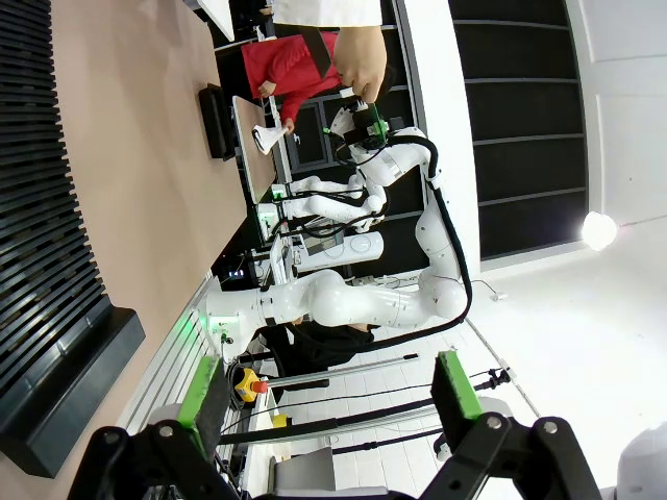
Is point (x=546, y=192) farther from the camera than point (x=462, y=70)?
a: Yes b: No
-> a
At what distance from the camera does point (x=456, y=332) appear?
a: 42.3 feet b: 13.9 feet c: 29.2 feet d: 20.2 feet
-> b
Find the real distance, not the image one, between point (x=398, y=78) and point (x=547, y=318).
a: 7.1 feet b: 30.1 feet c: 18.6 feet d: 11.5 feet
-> d
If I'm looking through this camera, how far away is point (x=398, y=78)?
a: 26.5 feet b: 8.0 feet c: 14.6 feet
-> c
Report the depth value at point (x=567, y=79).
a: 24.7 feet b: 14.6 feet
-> b
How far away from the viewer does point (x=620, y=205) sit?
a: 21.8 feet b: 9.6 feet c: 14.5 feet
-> c
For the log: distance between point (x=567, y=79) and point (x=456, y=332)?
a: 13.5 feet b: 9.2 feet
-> a
